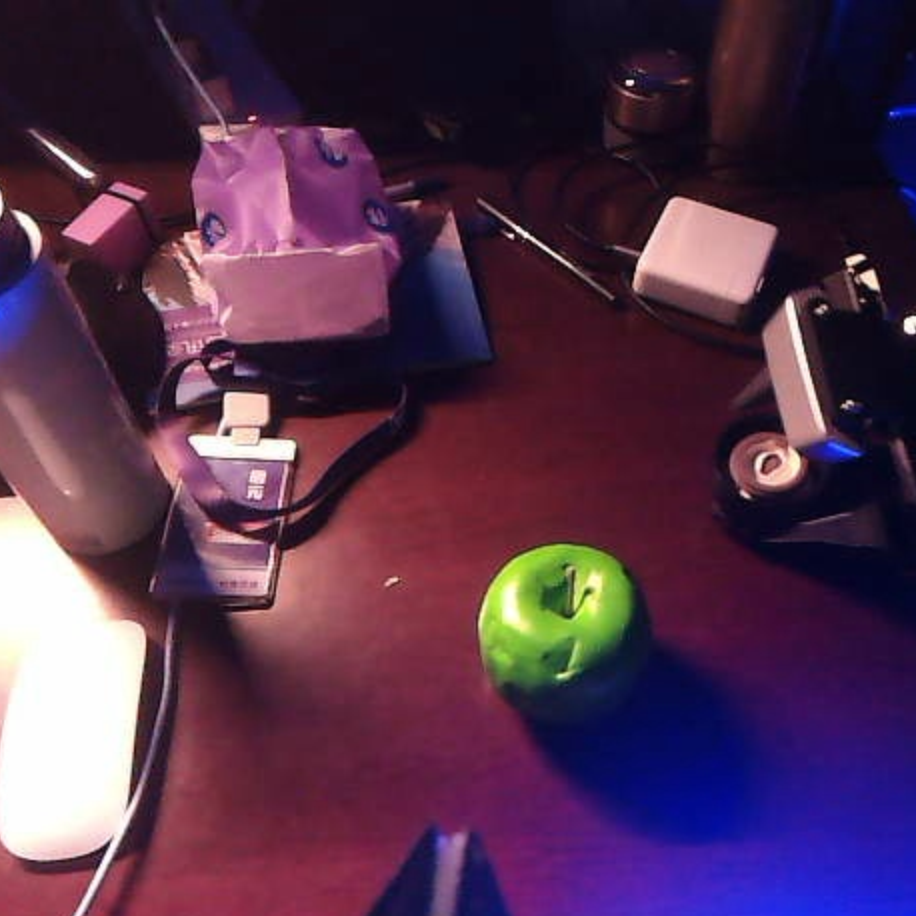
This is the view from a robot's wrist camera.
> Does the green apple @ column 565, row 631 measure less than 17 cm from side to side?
Yes
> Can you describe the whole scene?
A dark reddish-brown desktop is lit by bright light on the left and blue light on the right. A green apple sits in an open area, with a grey bottle and a pale rounded object to the left and a black and silver mechanical device to the right. Towards the back are a crumpled purple-tinted package, a white block with a cable, and a thin pen-like item.
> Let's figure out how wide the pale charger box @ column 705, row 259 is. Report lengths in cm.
Approximately 7.9 cm
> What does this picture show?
It shows a cluttered dark reddish desk with a shiny green apple, a crumpled paper package, a metallic bottle, cables and small electronic items.
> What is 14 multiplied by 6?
84
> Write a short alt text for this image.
A green apple sits on a cluttered, dimly lit desk.
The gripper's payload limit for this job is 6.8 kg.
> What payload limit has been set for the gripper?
6.8 kg
